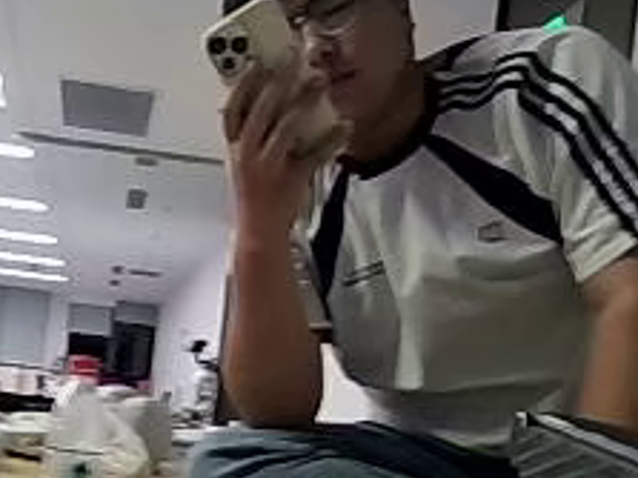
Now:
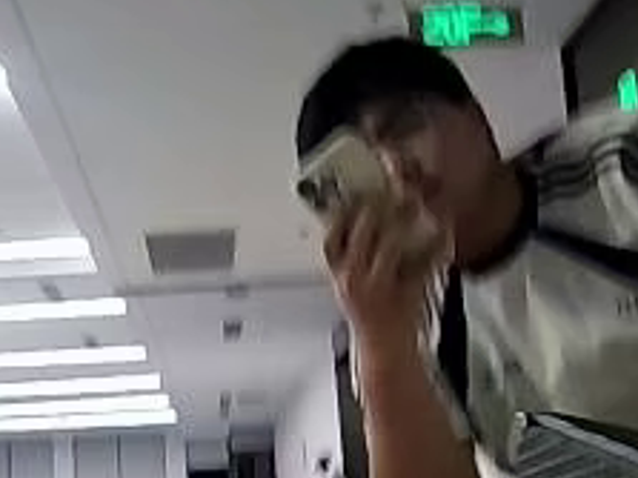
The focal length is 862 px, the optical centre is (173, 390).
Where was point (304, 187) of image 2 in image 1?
[215, 43]
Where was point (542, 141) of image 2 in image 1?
[455, 47]
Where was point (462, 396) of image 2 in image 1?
[324, 289]
